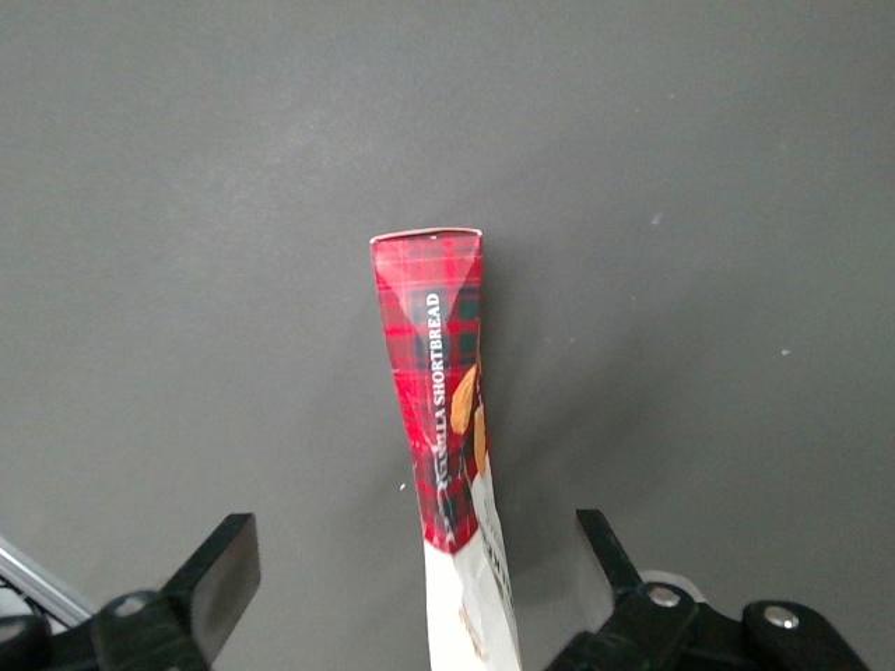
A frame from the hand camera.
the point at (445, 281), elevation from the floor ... 110mm
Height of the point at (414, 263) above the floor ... 111mm
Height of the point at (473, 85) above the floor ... 0mm
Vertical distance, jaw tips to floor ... 150mm
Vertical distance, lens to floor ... 305mm
